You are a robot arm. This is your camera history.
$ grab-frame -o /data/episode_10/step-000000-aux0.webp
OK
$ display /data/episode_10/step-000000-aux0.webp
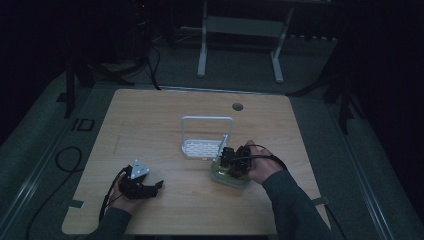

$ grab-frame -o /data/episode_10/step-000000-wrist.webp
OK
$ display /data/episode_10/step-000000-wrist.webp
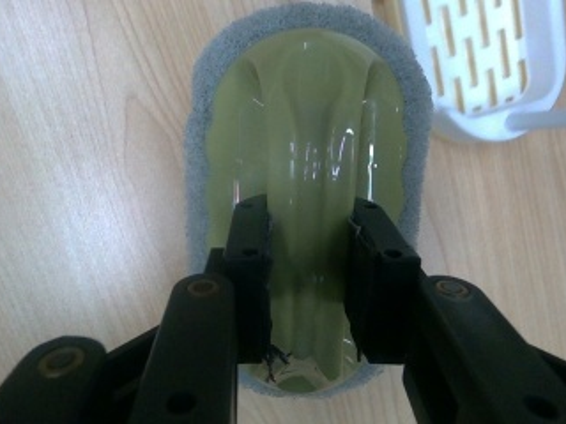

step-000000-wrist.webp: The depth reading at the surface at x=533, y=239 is 0.219 m.
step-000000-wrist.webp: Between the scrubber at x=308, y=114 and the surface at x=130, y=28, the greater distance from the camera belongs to the surface at x=130, y=28.
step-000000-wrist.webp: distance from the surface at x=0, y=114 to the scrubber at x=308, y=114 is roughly 0.139 m
